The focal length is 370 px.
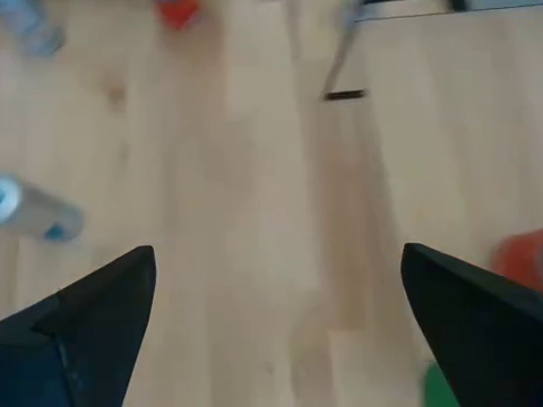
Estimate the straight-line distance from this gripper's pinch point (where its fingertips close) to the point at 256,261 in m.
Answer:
0.349

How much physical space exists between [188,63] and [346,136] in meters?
0.245

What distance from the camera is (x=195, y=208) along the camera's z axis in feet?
1.531

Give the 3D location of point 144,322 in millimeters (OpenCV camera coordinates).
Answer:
(-34, 32, 96)

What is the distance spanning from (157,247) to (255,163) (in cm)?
16.4

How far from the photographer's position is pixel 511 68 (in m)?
0.541

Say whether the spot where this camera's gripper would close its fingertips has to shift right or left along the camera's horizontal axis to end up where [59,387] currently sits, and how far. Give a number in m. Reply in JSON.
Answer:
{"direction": "left", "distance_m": 0.037}

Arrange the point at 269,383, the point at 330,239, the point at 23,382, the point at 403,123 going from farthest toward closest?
the point at 403,123, the point at 330,239, the point at 269,383, the point at 23,382

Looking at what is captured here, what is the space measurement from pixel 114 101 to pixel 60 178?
0.129 metres

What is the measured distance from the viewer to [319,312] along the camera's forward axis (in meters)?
0.443

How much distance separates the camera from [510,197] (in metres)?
0.491

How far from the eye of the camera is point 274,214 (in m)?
0.471

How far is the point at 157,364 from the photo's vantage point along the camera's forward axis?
16.42 inches

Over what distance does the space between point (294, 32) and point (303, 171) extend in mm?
216

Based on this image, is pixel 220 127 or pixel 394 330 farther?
pixel 220 127

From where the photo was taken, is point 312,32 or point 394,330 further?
point 312,32

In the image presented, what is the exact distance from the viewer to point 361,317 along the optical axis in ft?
1.458

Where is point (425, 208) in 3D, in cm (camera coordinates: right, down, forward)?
(19.4, 0.6, 48.3)

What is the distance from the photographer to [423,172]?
0.495 metres

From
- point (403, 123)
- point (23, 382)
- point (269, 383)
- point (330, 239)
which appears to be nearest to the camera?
point (23, 382)

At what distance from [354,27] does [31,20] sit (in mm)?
447

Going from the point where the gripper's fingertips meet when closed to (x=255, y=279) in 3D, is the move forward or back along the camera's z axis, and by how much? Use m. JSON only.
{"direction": "forward", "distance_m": 0.338}

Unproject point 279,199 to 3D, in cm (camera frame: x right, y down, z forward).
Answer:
(1.0, -0.5, 47.6)

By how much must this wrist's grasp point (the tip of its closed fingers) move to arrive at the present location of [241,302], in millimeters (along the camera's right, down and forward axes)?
(-38, 100, 331)

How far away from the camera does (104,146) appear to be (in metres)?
0.482

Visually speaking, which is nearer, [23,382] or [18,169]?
[23,382]

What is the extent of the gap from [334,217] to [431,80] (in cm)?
24.4
